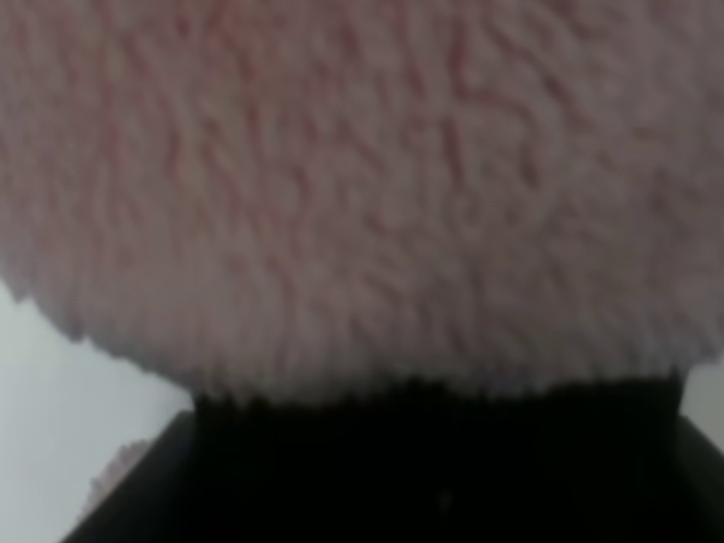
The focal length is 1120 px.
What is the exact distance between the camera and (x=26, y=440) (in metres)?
0.204

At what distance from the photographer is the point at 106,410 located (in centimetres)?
20.3

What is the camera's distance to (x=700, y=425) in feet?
0.683

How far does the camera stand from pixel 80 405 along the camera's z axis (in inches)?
7.97

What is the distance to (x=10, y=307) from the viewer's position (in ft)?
0.641
